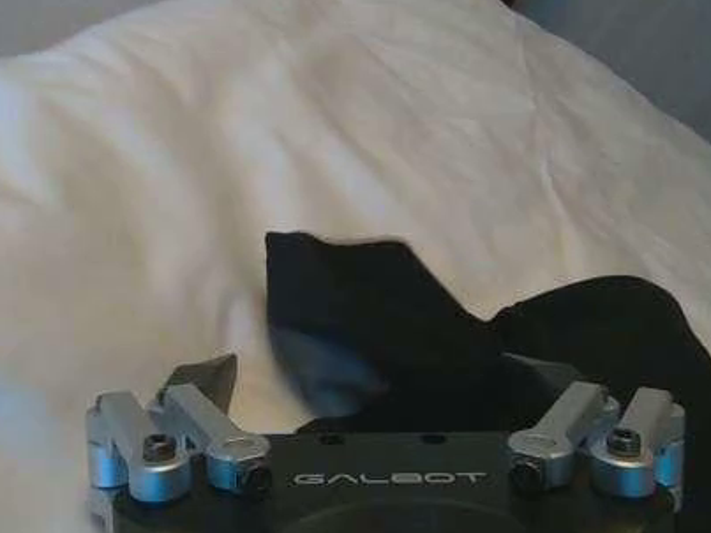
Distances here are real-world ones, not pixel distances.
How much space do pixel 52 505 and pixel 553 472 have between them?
0.338 feet

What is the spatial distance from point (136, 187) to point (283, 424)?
10.3 centimetres

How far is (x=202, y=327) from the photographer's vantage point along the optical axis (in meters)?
0.212

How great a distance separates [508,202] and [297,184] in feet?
0.527

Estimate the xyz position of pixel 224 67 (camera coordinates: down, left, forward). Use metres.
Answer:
(-0.109, 0.072, 0.374)

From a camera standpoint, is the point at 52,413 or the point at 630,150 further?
the point at 630,150

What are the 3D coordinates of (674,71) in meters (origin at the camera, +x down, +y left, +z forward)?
(-0.906, -1.479, 3.206)

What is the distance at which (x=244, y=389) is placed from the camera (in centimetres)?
20.5

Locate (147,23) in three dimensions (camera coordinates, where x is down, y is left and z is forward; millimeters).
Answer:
(-135, 116, 375)

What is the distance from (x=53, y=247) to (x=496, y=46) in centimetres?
69.7

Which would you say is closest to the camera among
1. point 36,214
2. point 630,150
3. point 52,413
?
point 52,413

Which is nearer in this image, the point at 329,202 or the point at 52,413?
the point at 52,413

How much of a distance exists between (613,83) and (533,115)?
1.947 feet

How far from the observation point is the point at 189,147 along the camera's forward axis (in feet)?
0.958

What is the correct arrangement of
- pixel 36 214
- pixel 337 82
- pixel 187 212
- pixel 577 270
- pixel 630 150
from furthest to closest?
pixel 630 150, pixel 337 82, pixel 577 270, pixel 187 212, pixel 36 214

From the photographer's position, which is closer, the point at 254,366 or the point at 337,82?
the point at 254,366

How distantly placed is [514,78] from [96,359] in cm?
61.2

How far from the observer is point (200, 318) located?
0.214 metres

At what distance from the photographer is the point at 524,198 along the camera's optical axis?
0.446 m

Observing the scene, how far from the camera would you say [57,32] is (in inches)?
26.87

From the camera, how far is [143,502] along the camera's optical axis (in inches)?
4.86

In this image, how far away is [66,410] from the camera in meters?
0.167

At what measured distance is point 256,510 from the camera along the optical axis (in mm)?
123
